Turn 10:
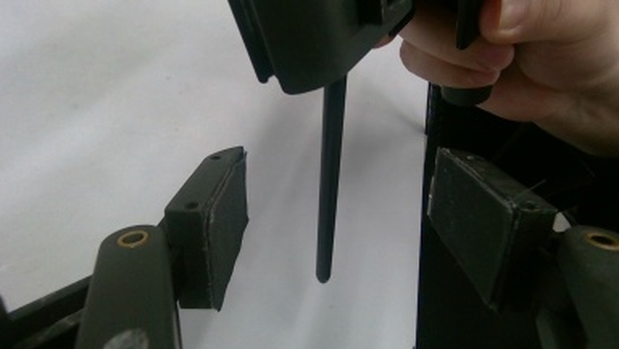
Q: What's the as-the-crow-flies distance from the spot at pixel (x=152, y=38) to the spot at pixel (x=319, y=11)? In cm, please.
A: Roughly 16.3 cm
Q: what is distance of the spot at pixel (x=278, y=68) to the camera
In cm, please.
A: Roughly 6.7 cm
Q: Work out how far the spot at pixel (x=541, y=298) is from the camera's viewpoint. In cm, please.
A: Roughly 7.3 cm
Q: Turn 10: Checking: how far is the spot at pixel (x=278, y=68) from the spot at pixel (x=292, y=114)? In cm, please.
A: Roughly 16.3 cm
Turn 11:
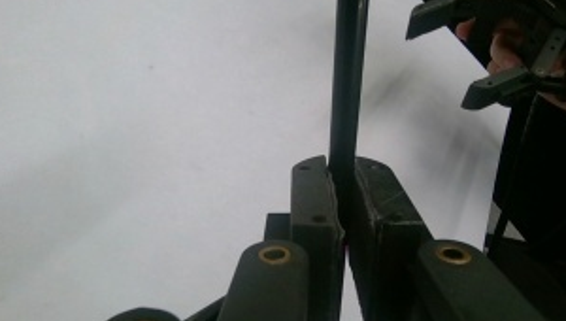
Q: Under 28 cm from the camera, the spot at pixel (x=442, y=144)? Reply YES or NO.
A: NO
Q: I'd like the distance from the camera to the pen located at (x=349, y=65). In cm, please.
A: Roughly 9.2 cm
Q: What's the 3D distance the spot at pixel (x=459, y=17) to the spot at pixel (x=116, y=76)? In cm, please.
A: Roughly 25.2 cm
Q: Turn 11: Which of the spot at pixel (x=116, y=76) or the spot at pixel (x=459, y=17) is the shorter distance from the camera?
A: The spot at pixel (x=116, y=76)
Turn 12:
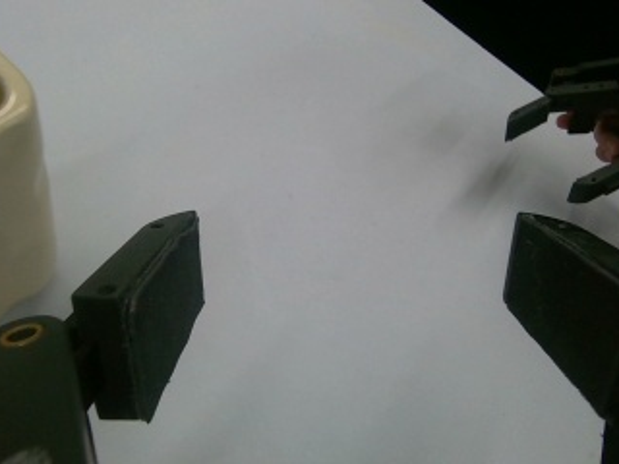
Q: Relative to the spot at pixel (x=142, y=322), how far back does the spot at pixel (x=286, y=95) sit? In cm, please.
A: Roughly 27.2 cm
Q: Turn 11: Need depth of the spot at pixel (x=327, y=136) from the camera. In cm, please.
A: Roughly 28.8 cm
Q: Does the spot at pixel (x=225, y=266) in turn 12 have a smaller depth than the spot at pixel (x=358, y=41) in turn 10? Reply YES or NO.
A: NO
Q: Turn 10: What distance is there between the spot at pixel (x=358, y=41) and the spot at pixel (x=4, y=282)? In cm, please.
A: Roughly 12.6 cm
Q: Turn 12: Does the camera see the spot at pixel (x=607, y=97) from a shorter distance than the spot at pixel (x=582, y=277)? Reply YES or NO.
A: NO
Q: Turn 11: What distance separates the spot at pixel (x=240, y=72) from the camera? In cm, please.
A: Roughly 27.1 cm
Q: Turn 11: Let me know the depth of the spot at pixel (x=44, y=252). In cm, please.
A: Roughly 15.5 cm
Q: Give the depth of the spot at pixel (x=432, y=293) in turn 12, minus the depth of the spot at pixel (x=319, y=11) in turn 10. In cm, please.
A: 22.4 cm
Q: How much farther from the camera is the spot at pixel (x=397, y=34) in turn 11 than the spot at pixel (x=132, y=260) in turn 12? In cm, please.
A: 35.9 cm
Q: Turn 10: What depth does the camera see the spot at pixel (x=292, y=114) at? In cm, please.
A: Roughly 22.9 cm
